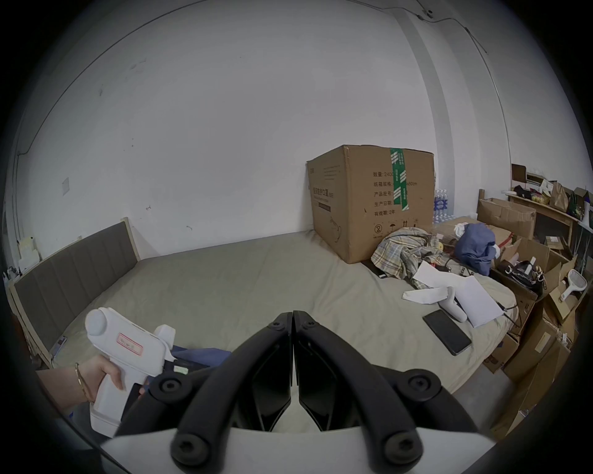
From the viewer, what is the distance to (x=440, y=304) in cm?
38.9

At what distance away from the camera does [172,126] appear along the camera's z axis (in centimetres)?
89.8

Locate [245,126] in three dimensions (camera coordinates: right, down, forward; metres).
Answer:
(-0.348, -0.758, 1.008)

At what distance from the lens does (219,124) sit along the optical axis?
972 mm

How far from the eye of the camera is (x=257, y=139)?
1052mm

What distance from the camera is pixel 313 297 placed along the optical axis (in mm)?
553

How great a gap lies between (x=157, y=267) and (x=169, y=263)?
4.00 inches

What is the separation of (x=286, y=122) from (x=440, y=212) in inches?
59.25

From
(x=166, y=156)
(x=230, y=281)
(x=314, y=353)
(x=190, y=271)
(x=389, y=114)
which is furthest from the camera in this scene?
(x=389, y=114)

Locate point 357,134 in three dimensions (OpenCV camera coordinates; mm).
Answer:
(461, -783, 1141)

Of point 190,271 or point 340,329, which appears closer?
point 340,329

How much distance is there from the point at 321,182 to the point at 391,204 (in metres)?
0.398

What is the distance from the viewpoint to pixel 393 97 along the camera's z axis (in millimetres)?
1061

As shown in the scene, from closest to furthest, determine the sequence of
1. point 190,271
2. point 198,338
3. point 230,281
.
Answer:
point 198,338 < point 230,281 < point 190,271

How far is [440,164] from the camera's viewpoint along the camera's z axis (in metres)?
1.346

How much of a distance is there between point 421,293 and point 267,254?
745 mm

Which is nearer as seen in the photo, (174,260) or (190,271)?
(190,271)

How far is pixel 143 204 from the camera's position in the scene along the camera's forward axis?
1.018 meters

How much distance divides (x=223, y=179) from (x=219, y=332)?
0.995m

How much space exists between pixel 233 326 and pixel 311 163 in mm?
994

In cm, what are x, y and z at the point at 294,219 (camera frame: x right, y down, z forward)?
(-1.8, -12.8, 127.4)

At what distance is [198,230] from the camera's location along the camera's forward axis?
116.7cm

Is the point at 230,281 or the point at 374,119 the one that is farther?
the point at 374,119
